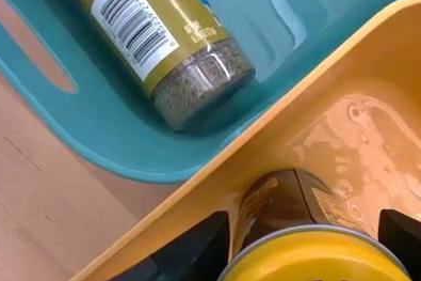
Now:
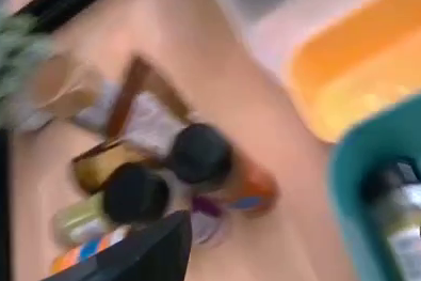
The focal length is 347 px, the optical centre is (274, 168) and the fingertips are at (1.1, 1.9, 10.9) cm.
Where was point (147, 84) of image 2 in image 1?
out of view
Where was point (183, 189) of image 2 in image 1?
out of view
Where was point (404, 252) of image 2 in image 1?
[113, 21]
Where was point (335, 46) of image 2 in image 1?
out of view
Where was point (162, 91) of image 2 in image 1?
out of view
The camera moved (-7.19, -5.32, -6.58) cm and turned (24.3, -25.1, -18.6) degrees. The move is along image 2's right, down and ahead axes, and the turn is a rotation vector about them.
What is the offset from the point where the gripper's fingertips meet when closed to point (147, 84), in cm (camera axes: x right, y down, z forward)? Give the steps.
Match in image 1: out of view, so can't triangulate
Depth by eye ≈ 27.4 cm
Right of the camera = (x − centre x) × depth / focal length = (147 − 274) × 27.4 / 347 = -10.0 cm
Down from the camera = (y − centre y) × depth / focal length = (84 − 168) × 27.4 / 347 = -6.6 cm
From the fingertips = (right, down, depth) − fingertips = (-10.0, -6.6, 27.4) − (1.1, 1.9, 10.9) = (-11.1, -8.5, 16.5) cm
If I closed now, would that point be between the fingertips? no
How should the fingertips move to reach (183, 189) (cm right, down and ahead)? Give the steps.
Match in image 1: out of view, so can't triangulate
Depth by eye ≈ 24.5 cm
Right of the camera = (x − centre x) × depth / focal length = (183 − 274) × 24.5 / 347 = -6.4 cm
Down from the camera = (y − centre y) × depth / focal length = (189 − 168) × 24.5 / 347 = 1.5 cm
From the fingertips = (right, down, depth) − fingertips = (-6.4, 1.5, 24.5) − (1.1, 1.9, 10.9) = (-7.5, -0.4, 13.6) cm
If I closed now, would that point be between the fingertips? no
